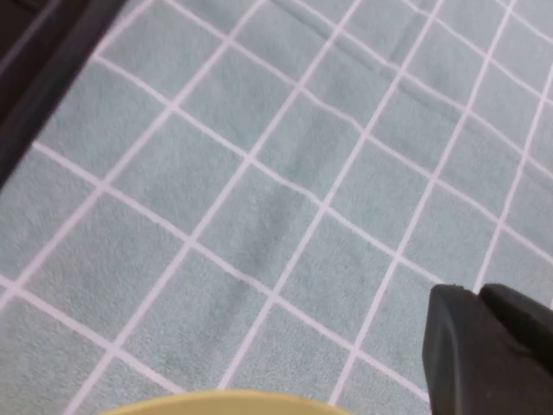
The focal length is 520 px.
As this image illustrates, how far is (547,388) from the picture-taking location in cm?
7.2
